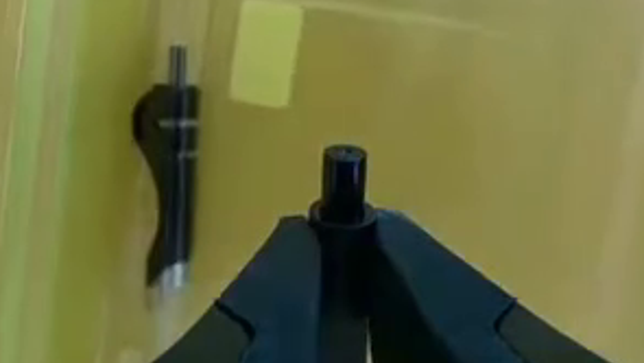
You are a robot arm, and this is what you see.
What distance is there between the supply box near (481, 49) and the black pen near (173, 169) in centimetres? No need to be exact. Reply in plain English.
It comes to 8 cm.

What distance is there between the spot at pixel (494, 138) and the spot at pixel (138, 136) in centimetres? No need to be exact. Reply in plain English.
It comes to 9 cm.

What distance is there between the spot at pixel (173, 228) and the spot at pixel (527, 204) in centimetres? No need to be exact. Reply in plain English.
It comes to 9 cm.

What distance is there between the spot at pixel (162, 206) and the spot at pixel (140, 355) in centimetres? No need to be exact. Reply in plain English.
It comes to 4 cm.

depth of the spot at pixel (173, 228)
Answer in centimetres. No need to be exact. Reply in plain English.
Looks like 17 cm.

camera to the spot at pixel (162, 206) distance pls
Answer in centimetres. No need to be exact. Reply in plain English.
The spot at pixel (162, 206) sits about 17 cm away.

